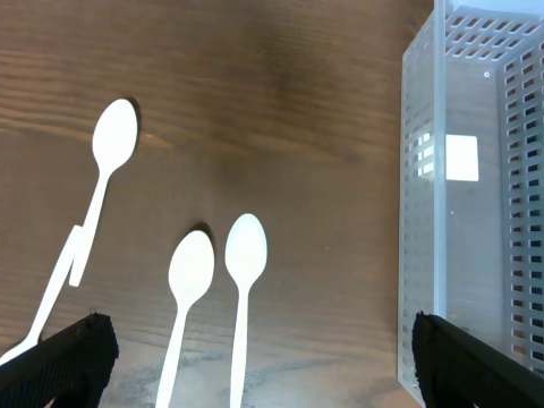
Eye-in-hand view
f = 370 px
Where does the white spoon at pixel <117, 126> sit laterally compared with the fingertips?
Left: 0.13m.
how far from the white utensil at pixel <59, 273> are the gripper tips right now
0.29m.
what's the forward distance to the white spoon at pixel <117, 126> from the fingertips along the approach axis
0.26m.
